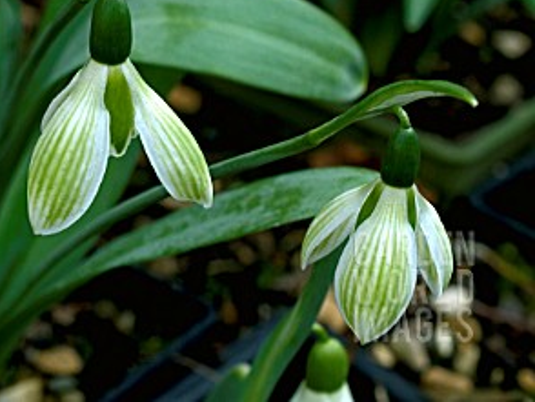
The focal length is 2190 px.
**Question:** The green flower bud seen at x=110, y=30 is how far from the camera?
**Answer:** Looks like 31.8 centimeters.

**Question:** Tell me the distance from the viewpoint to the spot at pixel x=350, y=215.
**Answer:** The spot at pixel x=350, y=215 sits about 33.0 centimeters away.

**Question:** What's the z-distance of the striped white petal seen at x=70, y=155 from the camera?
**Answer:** 31.4 centimeters or so.

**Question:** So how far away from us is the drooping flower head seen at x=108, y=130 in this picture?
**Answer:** 31.8 centimeters from the camera.

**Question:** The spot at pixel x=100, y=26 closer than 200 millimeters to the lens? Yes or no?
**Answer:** No.

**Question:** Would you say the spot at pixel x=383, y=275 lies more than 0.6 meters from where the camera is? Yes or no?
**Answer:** No.

